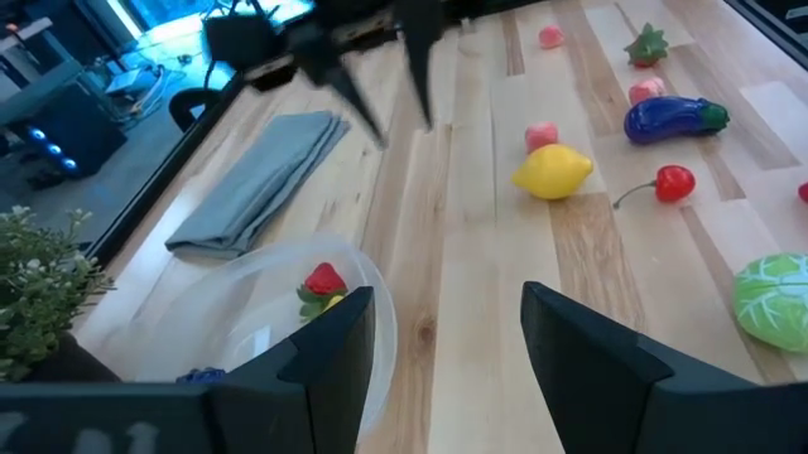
Query: Would 'it's to the left of the green toy fruit at <773, 279>' be a correct hint for locating the red strawberry at <323, 283> in this photo?
Result: Yes
Query: Going sideways from the left border of the picture to the green toy fruit at <773, 279>, would the path cross the red strawberry at <323, 283>'s horizontal position?
Result: Yes
